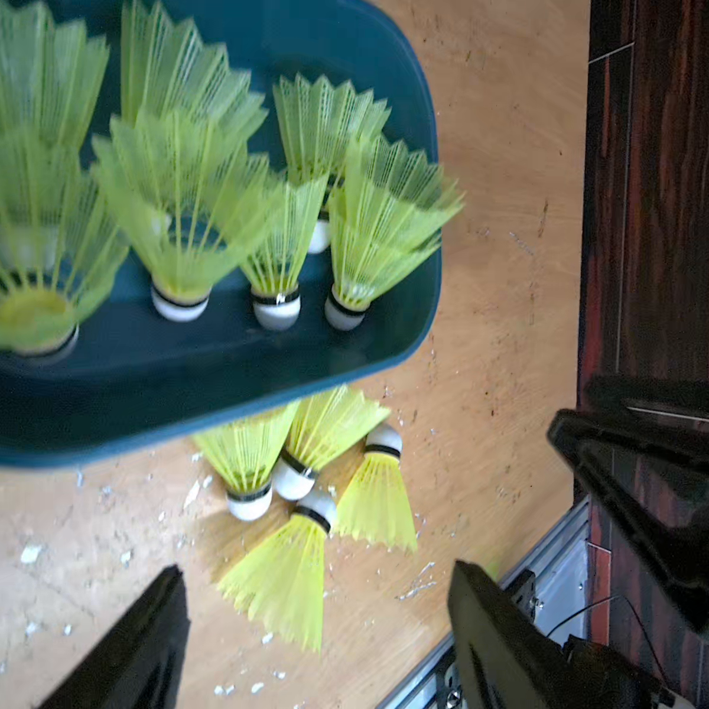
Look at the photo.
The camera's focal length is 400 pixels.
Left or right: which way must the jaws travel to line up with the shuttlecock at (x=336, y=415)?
right
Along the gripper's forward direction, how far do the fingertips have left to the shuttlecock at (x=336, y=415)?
133 mm
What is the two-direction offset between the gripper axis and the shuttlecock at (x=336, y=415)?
right: 17 mm / down: 47 mm
